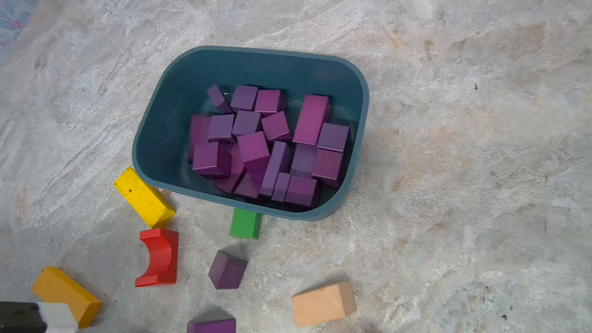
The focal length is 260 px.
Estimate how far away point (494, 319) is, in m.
0.245
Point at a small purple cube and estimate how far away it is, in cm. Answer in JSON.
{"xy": [246, 92], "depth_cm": 31.4}
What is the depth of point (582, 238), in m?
0.250
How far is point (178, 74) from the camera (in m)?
0.299
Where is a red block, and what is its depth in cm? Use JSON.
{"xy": [160, 239], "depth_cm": 29.9}
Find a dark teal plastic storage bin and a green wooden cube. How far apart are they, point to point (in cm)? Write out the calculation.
Dark teal plastic storage bin: at (299, 73), depth ~ 28.5 cm
Green wooden cube: at (246, 219), depth ~ 29.6 cm
Offset across the image ~ 16.4 cm
Depth offset = 29.6 - 28.5 = 1.1 cm
Straight-line distance = sqrt(offset across the image**2 + depth offset**2) = sqrt(16.4**2 + 1.1**2) = 16.4 cm
